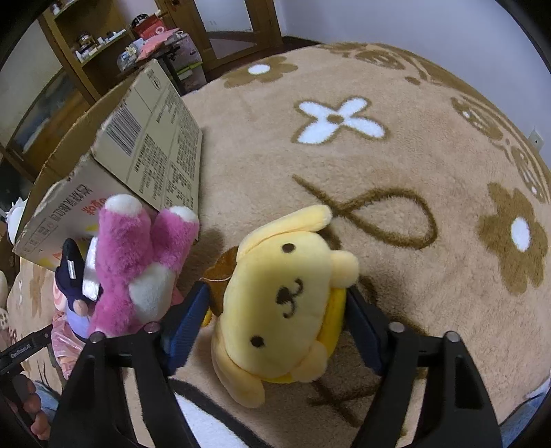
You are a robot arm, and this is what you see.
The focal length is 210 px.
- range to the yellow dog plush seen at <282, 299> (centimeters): 8.9
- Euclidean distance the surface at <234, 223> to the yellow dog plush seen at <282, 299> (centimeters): 8.7
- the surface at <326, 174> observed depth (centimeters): 15.4
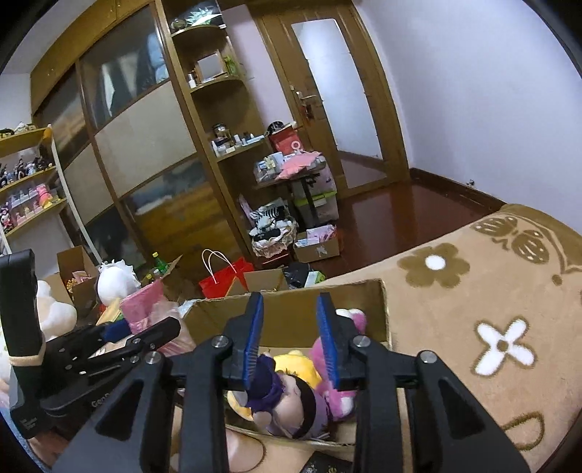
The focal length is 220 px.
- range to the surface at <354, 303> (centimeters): 21.0
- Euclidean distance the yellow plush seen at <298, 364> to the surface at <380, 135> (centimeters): 197.7
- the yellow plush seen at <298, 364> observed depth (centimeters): 20.5
